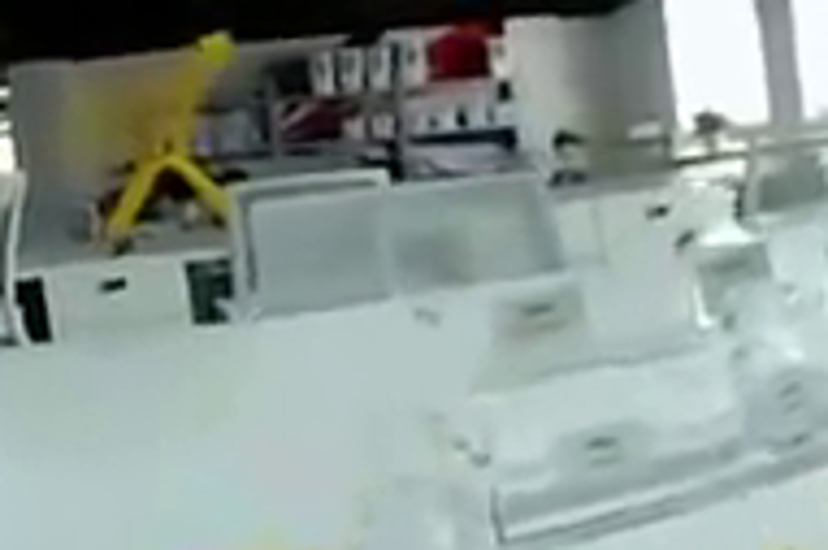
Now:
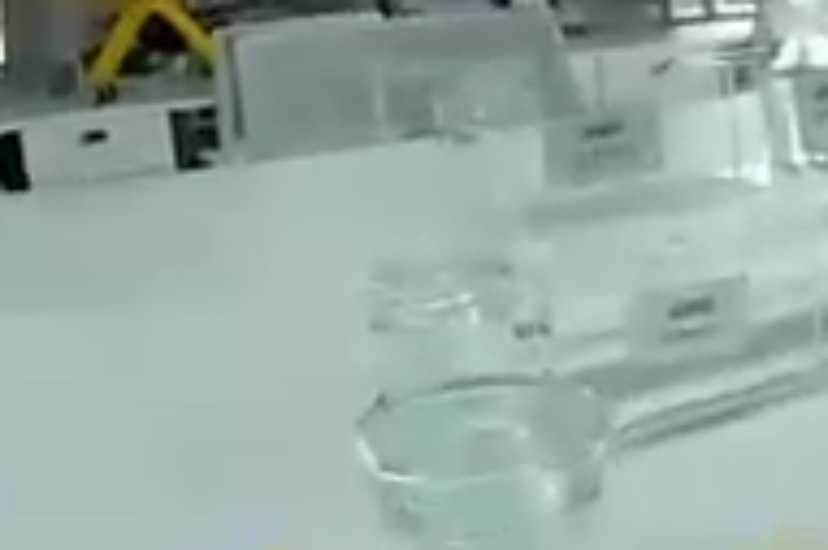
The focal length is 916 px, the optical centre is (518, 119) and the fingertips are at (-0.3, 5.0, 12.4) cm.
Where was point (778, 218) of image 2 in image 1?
[679, 373]
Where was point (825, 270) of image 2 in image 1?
[716, 414]
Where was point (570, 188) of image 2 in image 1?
[513, 353]
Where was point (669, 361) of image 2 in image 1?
[592, 482]
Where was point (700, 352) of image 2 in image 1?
[616, 476]
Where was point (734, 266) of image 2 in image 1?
[639, 412]
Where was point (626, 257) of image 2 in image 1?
[559, 404]
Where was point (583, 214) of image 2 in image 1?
[526, 372]
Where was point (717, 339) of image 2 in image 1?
[630, 467]
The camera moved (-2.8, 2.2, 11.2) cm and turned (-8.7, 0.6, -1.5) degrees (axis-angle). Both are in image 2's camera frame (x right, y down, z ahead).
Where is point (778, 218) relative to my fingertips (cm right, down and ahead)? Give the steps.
Same point in image 1: (679, 373)
Lens distortion: small
Corrected for the turn = (679, 373) rotated by (8.7, -0.6, 1.5) degrees = (660, 232)
Parallax in x = 660 - 778 = -118 px
Pixels from centre = 660 - 518 = 142 px
Depth = (focal length * move right - pixels from centre * move ahead) / parallax = (916 * (-2.8) - 142 * 11.2) / (-118) = (-2564.8 - 1590.4) / (-118) = -4155.2 / (-118) = 35.2 cm
Right of the camera ≈ 10.3 cm
Down from the camera ≈ 3.9 cm
Offset = (right, down, depth) - fingertips = (10.3, 3.9, 35.2) - (-0.3, 5.0, 12.4) = (10.6, -1.1, 22.8) cm
If I closed now, would that point be between the fingertips? no
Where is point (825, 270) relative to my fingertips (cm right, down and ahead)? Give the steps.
Same point in image 1: (716, 414)
Lens distortion: noticeable, but triangulation still works here
Corrected for the turn = (716, 414) rotated by (8.7, -0.6, 1.5) degrees = (693, 271)
Parallax in x = 693 - 825 = -132 px
Pixels from centre = 693 - 518 = 175 px
Depth = (focal length * move right - pixels from centre * move ahead) / parallax = (916 * (-2.8) - 175 * 11.2) / (-132) = (-2564.8 - 1960) / (-132) = -4524.8 / (-132) = 34.3 cm
Right of the camera ≈ 12.1 cm
Down from the camera ≈ 5.9 cm
Offset = (right, down, depth) - fingertips = (12.1, 5.9, 34.3) - (-0.3, 5.0, 12.4) = (12.4, 0.9, 21.9) cm
If I closed now, would that point be between the fingertips? no
